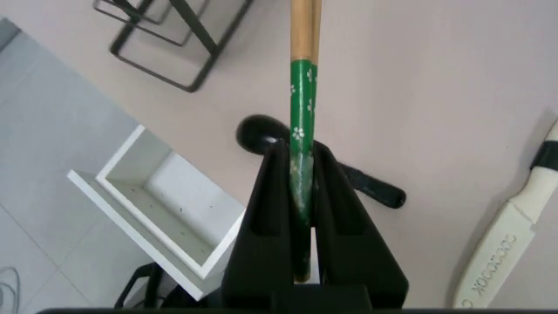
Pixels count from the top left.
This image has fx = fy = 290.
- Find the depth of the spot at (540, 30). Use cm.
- 27.2cm
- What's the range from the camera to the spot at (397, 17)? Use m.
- 0.292m
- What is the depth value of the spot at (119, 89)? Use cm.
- 30.9cm
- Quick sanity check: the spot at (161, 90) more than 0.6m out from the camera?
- No
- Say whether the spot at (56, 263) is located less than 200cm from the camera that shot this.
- Yes
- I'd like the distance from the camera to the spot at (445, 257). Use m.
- 0.231m
